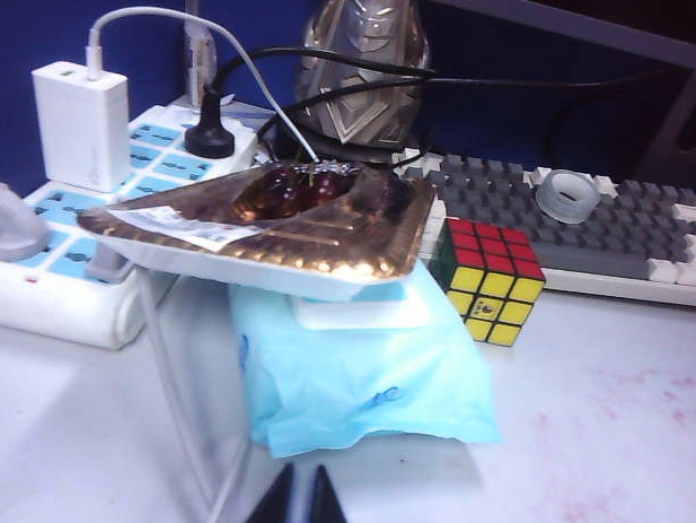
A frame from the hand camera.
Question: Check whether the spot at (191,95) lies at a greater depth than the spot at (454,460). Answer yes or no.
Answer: yes

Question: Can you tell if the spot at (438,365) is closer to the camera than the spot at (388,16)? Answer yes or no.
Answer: yes

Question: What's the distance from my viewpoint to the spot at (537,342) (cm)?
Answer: 34.8 cm

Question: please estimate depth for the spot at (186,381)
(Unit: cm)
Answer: 27.0 cm

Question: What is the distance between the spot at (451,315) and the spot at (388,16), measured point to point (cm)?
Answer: 28.5 cm

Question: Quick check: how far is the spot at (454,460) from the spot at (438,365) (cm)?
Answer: 5.3 cm

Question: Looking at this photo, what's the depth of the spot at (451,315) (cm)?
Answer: 27.5 cm

